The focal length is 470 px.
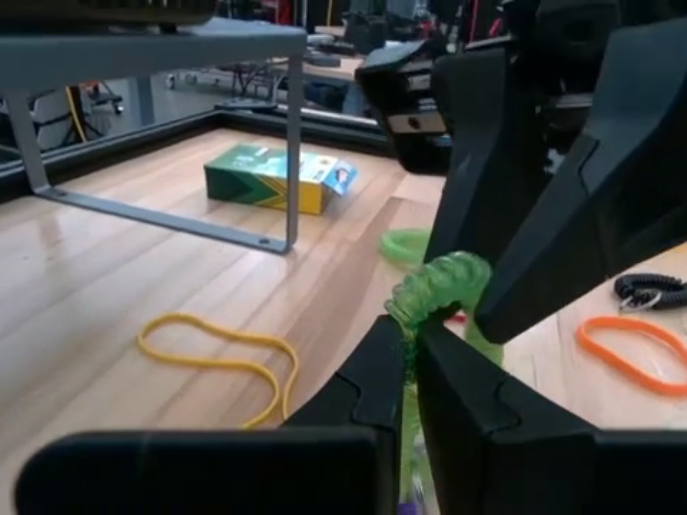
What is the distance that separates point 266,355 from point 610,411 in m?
0.162

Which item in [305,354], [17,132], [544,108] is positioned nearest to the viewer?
[544,108]

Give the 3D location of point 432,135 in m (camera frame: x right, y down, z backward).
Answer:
(0.037, -0.050, -0.188)

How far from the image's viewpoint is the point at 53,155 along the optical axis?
0.389 metres

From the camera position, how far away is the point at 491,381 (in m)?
0.072

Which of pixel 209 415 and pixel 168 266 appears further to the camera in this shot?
pixel 168 266

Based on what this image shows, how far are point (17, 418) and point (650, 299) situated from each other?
33.5 centimetres

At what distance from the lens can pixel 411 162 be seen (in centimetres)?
21.1

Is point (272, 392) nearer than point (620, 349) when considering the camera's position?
Yes

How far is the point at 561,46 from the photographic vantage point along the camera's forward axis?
140 mm

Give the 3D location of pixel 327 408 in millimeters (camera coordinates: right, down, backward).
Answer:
(-2, 21, -65)

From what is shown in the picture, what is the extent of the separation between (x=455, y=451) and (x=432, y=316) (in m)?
0.038

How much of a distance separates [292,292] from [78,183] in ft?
0.777

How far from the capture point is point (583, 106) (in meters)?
0.140

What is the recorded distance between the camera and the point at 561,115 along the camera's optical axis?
14.5cm

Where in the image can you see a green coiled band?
(434, 291)

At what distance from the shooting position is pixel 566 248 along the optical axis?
0.103 meters

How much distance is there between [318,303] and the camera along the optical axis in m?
0.265
